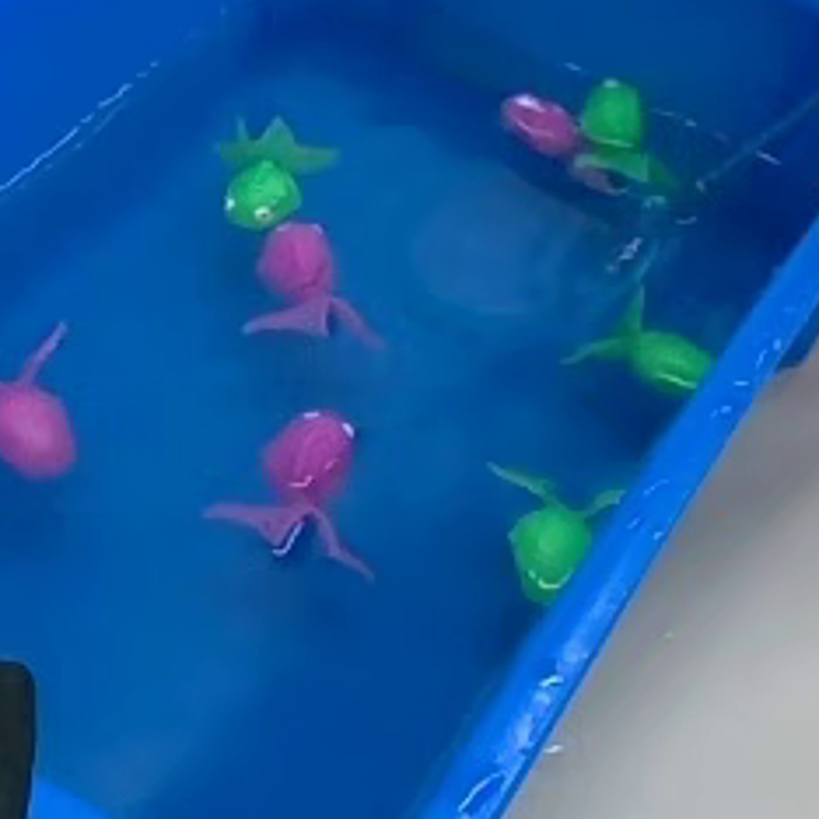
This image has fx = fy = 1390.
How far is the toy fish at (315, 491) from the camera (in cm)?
29.9
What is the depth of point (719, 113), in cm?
36.8
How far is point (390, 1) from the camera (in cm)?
39.5
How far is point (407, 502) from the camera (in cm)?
30.4
